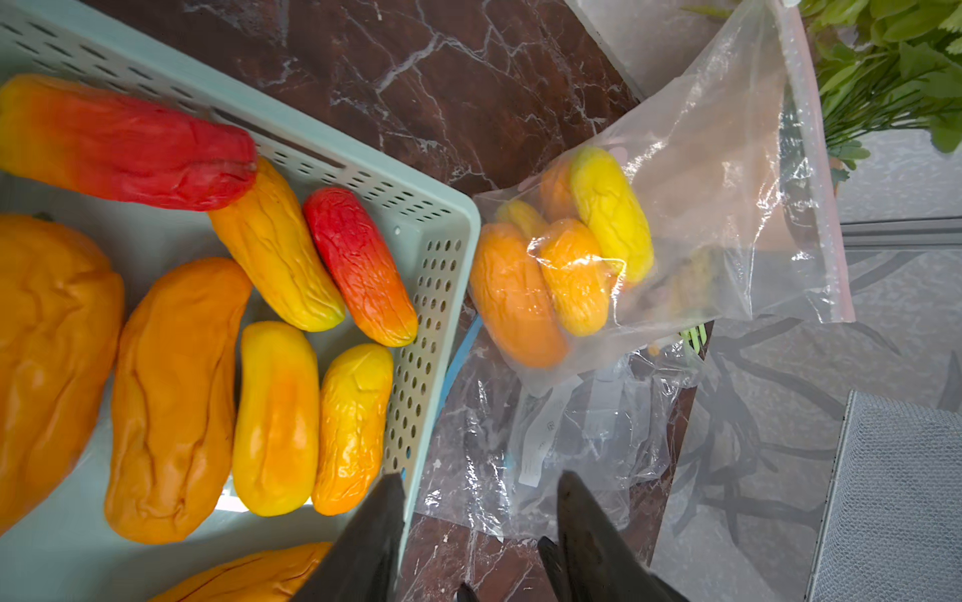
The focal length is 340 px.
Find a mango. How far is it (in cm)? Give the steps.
Pixel: (354, 427)
Endpoints: (320, 425), (383, 434)
Size in the image = sqrt((383 - 320)^2 + (434 - 425)^2) = 64 px
Actual size ≈ 4.5 cm
Distance = focal length * actual size / size in the image = 340 * 4.5 / 64 = 23.9 cm
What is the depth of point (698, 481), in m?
0.657
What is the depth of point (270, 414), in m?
0.212
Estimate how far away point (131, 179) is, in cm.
15.6
